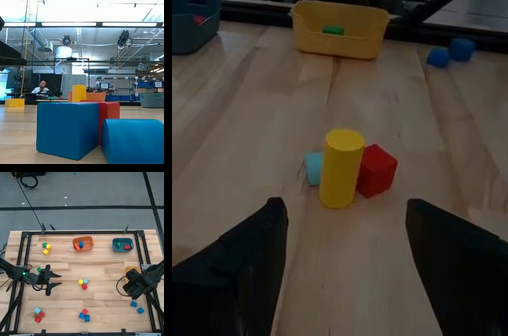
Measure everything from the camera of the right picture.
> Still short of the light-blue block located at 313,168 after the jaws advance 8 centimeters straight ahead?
yes
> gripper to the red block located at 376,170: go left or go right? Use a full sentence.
To line up with the red block located at 376,170, the gripper must shift right.
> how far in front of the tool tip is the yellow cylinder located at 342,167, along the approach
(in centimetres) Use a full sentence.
Measured along the approach axis, the fingertips are short of the yellow cylinder located at 342,167 by 12.2 centimeters.
